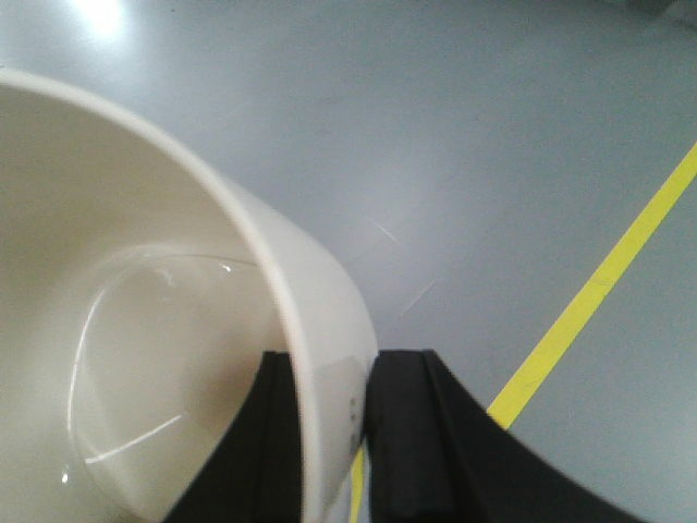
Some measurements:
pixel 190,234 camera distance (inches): 6.6
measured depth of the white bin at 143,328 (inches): 7.0
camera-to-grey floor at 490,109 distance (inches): 67.5
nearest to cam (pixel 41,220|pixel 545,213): pixel 41,220
